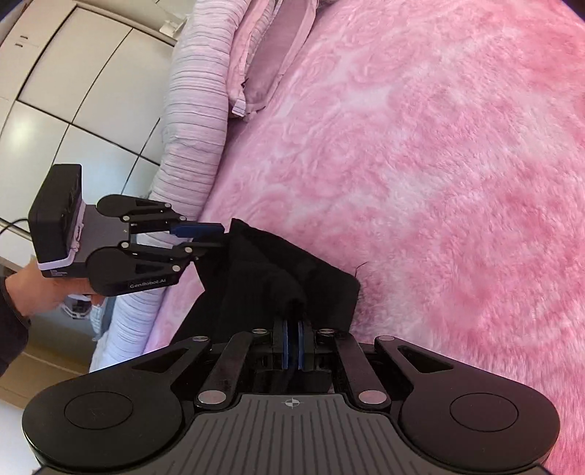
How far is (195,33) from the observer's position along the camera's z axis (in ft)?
1.149

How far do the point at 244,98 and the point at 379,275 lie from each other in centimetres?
44.4

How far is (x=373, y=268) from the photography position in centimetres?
16.6

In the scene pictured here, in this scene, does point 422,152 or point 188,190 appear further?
point 188,190

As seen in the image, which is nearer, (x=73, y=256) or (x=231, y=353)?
(x=231, y=353)

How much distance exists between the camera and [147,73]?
1.305 meters

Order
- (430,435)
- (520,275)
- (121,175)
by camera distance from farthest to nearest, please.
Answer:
1. (121,175)
2. (520,275)
3. (430,435)

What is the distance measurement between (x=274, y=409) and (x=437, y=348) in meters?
0.101

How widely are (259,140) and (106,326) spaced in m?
0.543

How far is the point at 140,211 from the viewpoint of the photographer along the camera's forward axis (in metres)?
0.212

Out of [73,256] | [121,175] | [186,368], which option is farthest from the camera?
[121,175]

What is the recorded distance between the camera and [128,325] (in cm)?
48.8

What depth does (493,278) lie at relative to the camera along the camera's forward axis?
0.102 m

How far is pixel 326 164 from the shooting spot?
0.808 ft

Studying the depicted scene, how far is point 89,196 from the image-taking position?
1.410m

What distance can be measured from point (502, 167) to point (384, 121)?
11.8 cm

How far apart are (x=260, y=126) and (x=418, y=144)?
0.334m

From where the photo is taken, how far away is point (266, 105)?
45.8cm

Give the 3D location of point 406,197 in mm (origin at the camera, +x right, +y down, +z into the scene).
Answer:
(76, -33, 162)

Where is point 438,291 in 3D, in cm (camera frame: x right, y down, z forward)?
(7.9, 2.2, 12.5)

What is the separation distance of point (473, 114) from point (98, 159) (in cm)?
190.4

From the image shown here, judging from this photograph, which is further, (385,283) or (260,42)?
(260,42)

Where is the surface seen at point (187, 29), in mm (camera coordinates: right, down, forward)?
(-189, -406, 349)
